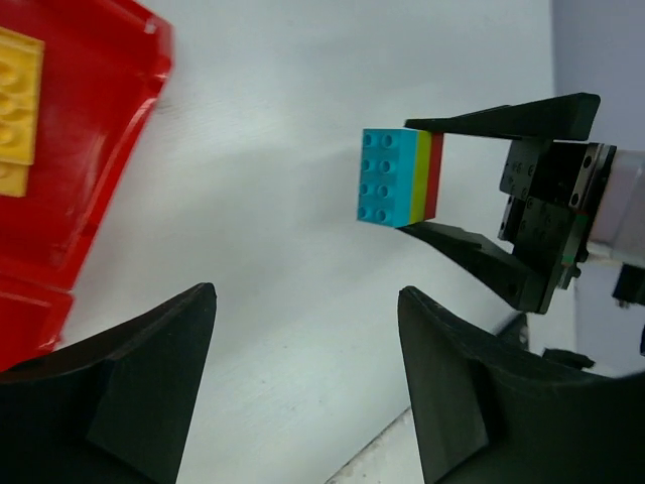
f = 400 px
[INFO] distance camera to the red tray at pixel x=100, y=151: 10.7 inches
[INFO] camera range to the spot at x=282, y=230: 14.7 inches
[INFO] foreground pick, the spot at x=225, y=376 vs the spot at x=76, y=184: The spot at x=76, y=184
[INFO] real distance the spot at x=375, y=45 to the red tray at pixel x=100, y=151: 11.3 inches
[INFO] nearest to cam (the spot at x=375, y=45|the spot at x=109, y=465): The spot at x=109, y=465
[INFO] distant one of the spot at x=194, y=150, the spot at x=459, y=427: The spot at x=194, y=150
